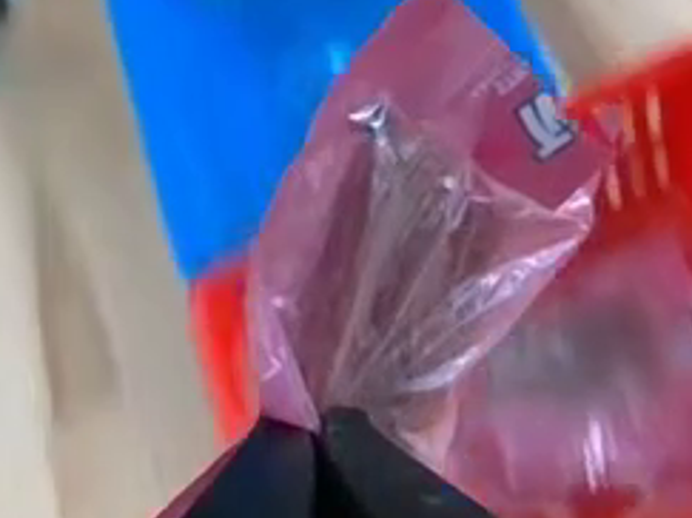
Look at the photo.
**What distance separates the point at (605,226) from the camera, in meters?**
0.274

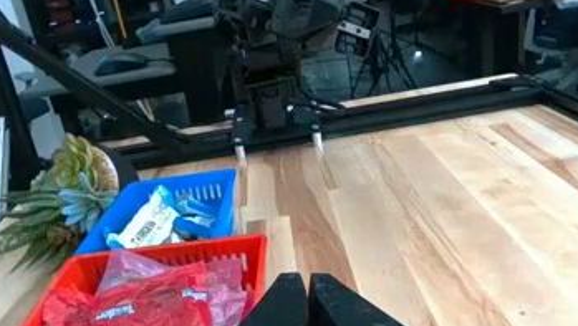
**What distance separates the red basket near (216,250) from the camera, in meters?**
0.389

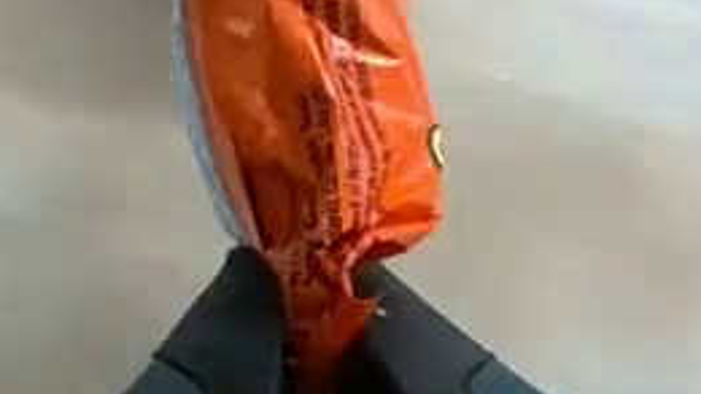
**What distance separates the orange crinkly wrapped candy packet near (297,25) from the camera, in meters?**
0.088

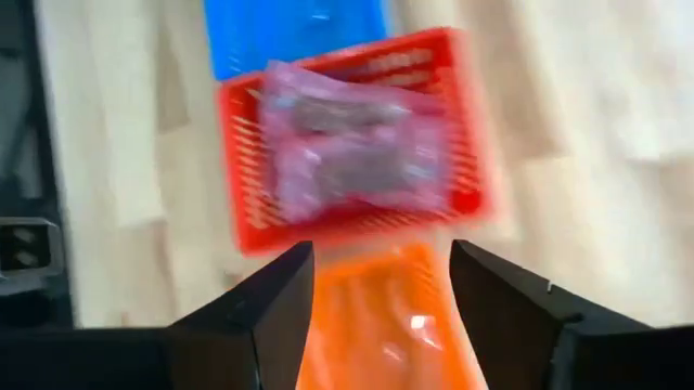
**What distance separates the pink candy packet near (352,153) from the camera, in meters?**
0.217

